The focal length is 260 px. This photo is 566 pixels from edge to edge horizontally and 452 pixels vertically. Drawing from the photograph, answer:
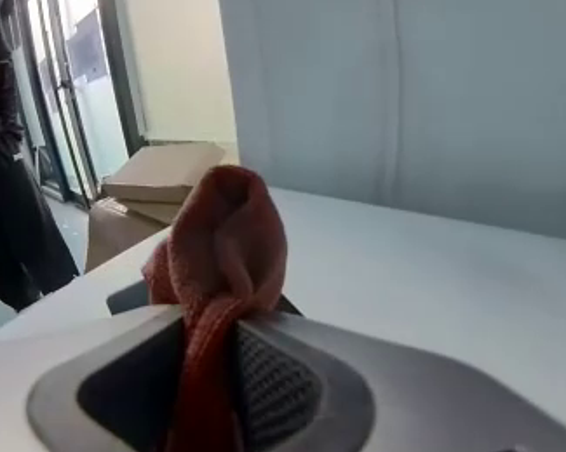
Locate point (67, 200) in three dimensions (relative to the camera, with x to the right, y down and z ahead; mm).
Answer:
(-2166, -182, 2067)

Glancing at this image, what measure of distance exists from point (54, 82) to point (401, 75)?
2.203m

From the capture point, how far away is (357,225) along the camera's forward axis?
0.445 meters

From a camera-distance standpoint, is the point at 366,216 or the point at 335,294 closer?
the point at 335,294

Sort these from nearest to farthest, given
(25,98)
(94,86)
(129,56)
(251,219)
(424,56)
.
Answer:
(251,219) < (424,56) < (129,56) < (94,86) < (25,98)

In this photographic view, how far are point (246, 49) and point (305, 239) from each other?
42.8cm

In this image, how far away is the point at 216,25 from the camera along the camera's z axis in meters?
0.811

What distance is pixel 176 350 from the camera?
0.096 m

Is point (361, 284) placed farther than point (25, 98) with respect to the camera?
No

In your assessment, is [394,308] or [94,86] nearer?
[394,308]

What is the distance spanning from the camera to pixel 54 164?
1829mm

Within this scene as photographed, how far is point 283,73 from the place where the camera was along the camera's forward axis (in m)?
0.509

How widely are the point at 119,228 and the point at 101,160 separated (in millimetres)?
1372

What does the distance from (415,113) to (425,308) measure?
345 mm

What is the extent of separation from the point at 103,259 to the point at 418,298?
692 millimetres

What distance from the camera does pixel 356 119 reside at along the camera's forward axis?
0.514 m

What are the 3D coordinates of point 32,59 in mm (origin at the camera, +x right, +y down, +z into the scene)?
(-2205, -1484, 1335)

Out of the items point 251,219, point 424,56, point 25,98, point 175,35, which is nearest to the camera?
point 251,219

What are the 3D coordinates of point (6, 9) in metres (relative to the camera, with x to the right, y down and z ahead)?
(-2.854, -2.322, 1.147)

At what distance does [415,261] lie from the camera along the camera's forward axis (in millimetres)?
368

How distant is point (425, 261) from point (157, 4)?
1.346 metres

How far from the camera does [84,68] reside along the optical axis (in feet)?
3.737

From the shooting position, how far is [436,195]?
52.6 centimetres
